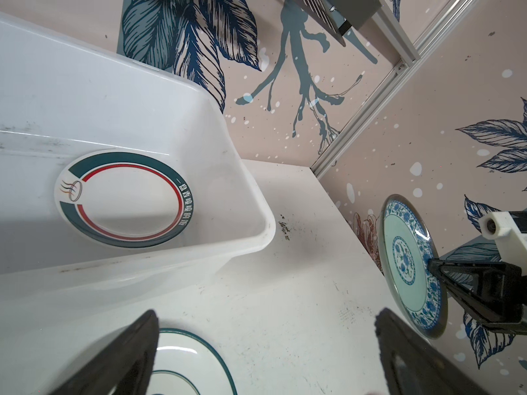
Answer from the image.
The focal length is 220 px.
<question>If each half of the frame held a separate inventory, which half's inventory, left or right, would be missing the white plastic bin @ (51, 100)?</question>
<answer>right</answer>
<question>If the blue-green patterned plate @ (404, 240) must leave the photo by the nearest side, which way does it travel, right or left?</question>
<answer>right</answer>
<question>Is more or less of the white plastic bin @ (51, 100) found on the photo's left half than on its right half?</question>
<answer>more</answer>
